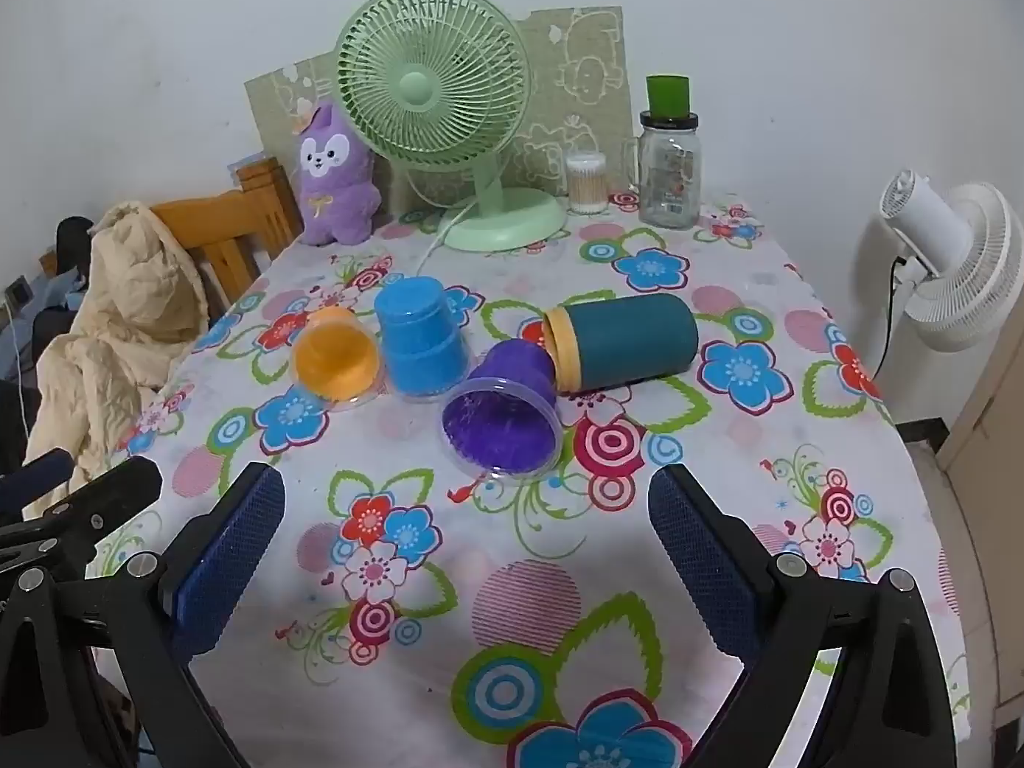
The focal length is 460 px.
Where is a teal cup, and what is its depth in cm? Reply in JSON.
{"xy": [632, 340], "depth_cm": 30.2}
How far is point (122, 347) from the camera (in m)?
0.647
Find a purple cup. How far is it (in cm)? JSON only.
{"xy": [506, 411], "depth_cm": 30.3}
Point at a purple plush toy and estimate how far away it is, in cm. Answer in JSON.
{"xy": [333, 175], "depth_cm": 60.0}
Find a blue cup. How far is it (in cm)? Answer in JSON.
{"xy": [422, 337], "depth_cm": 32.6}
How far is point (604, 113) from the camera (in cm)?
57.0
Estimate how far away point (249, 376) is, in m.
0.431
